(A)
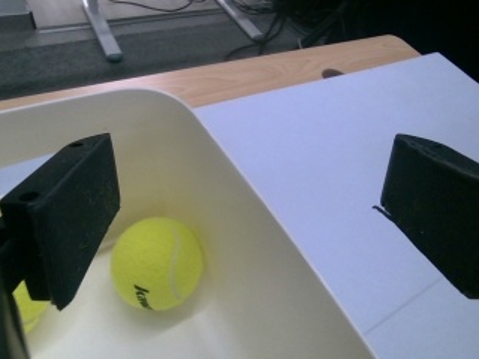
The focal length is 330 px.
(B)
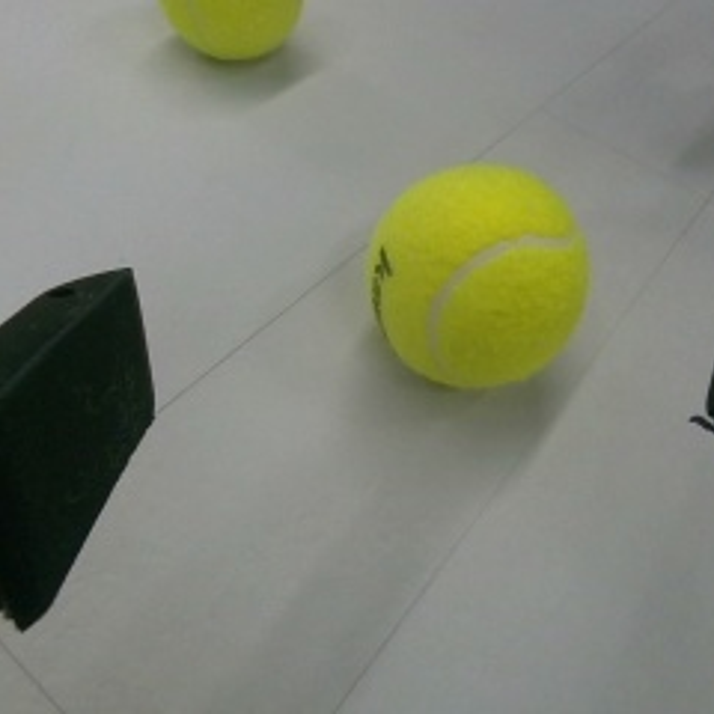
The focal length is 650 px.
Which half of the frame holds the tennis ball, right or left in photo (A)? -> left
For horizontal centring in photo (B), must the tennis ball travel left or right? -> left
